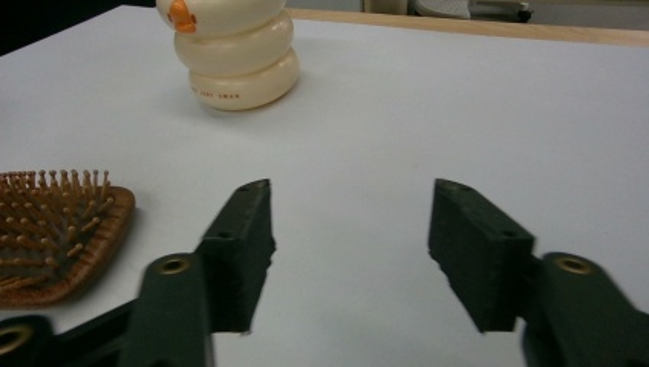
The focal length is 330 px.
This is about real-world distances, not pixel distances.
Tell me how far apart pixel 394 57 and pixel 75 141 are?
1.010ft

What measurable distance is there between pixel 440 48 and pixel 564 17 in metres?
1.22

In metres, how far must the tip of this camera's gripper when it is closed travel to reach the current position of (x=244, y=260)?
0.05

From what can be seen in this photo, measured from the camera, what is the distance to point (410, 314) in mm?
155

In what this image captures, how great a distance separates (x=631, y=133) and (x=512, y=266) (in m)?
0.23

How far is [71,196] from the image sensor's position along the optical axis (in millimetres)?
202

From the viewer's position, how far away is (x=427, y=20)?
0.45m

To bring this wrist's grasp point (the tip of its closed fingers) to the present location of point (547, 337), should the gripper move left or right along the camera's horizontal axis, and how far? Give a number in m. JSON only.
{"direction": "right", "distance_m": 0.032}

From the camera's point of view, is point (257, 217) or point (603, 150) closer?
point (257, 217)

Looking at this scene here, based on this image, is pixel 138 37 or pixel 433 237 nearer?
pixel 433 237

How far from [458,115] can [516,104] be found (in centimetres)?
4.7

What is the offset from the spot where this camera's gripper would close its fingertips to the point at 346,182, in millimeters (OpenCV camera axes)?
(6, -7, 107)

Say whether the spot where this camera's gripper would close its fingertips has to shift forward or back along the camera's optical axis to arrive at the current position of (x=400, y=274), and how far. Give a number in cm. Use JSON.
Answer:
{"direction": "forward", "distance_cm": 5.7}

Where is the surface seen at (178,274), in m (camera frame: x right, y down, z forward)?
(-0.028, 0.018, 0.064)

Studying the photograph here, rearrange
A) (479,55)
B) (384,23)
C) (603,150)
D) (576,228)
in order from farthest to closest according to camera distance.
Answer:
(384,23) > (479,55) > (603,150) > (576,228)

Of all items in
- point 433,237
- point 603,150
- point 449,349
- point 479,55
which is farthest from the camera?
point 479,55

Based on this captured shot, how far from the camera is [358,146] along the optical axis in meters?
0.24

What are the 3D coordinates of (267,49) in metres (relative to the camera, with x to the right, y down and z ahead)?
(-0.045, -0.106, 0.264)

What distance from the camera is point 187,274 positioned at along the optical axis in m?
0.06

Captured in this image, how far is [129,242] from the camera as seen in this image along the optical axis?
0.667 feet

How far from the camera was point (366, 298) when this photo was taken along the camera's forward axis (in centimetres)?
16.2

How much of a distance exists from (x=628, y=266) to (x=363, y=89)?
218 millimetres

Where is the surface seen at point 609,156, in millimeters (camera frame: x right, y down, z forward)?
(181, -17, 208)

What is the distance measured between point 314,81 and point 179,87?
0.463ft

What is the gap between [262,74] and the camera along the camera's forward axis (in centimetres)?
27.6

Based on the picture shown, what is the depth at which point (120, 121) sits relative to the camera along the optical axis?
30.7 cm
